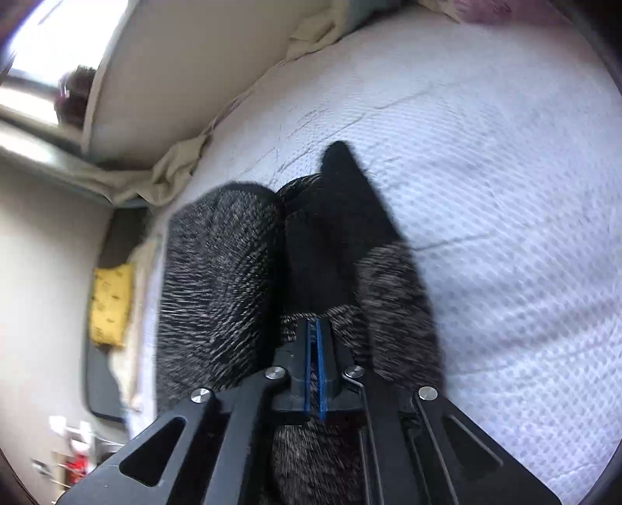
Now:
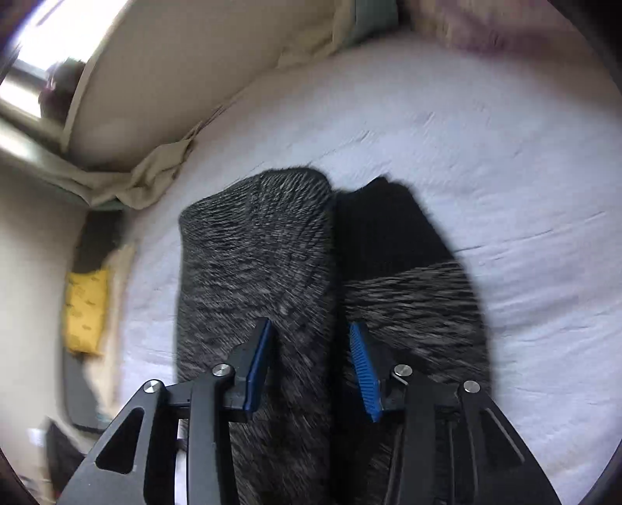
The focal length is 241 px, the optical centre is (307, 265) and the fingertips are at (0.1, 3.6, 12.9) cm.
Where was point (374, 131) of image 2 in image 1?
[373, 110]
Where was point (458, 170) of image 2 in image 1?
[463, 144]
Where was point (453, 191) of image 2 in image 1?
[456, 168]
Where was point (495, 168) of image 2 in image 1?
[507, 140]
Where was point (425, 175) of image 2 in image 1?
[424, 152]
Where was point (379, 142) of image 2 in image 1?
[378, 121]
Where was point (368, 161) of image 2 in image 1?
[365, 142]
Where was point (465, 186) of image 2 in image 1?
[471, 161]
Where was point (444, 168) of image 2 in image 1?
[446, 143]
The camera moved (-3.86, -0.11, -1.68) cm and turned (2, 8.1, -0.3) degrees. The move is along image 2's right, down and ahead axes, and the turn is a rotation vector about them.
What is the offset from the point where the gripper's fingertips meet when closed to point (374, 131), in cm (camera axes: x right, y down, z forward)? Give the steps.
In image 1: (373, 110)
Lens distortion: large, but it has little effect on this depth
Corrected for the turn = (373, 110) rotated by (-2, -8.1, 0.3) degrees = (337, 126)
Disparity in x = 337 − 374 = -37 px
Pixels from centre = 337 − 307 = 30 px
Depth = (focal length × move right − pixels from centre × move ahead) / disparity = (241 × (-3.86) − 30 × (-1.68)) / (-37) = (-930.26 − (-50.4)) / (-37) = -879.86 / (-37) = 23.8 cm
Right of the camera ≈ 7.8 cm
Down from the camera ≈ -15.5 cm
Offset = (right, down, depth) − fingertips = (7.8, -15.5, 23.8) − (0.1, 3.6, 12.9) = (7.7, -19.1, 10.9) cm
Between the fingers? no
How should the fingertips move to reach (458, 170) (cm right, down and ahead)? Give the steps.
In image 1: (463, 144)
Lens distortion: large, but it has little effect on this depth
Corrected for the turn = (463, 144) rotated by (-2, -8.1, 0.3) degrees = (417, 164)
Disparity in x = 417 − 458 = -41 px
Pixels from centre = 417 − 307 = 110 px
Depth = (focal length × move right − pixels from centre × move ahead) / disparity = (241 × (-3.86) − 110 × (-1.68)) / (-41) = (-930.26 − (-184.8)) / (-41) = -745.46 / (-41) = 18.2 cm
Right of the camera ≈ 14.4 cm
Down from the camera ≈ -9.0 cm
Offset = (right, down, depth) − fingertips = (14.4, -9.0, 18.2) − (0.1, 3.6, 12.9) = (14.3, -12.6, 5.3) cm
Between the fingers? no
